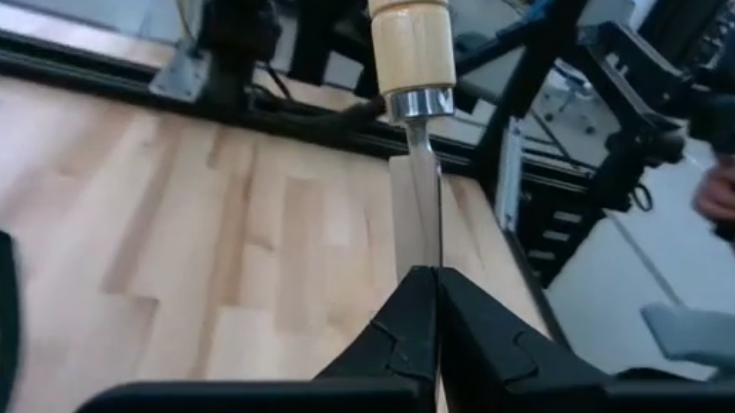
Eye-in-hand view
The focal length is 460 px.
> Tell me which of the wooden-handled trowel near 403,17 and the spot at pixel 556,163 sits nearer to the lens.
the wooden-handled trowel near 403,17
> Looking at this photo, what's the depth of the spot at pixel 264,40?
about 53 cm
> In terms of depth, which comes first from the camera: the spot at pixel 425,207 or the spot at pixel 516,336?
the spot at pixel 516,336
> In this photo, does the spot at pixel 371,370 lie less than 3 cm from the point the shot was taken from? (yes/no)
no
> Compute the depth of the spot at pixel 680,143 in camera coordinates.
about 62 cm
